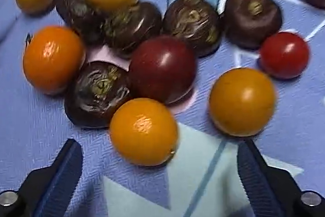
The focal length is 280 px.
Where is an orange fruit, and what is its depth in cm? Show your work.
Location: (143, 132)
Endpoints: (121, 105), (168, 160)
Apparent size = sqrt((168 - 121)^2 + (160 - 105)^2) = 72 px
Real size: about 3.7 cm
Distance = focal length * real size / apparent size = 280 * 3.7 / 72 = 14.4 cm
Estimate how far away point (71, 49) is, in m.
0.163
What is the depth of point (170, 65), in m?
0.147
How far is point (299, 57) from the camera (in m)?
0.148
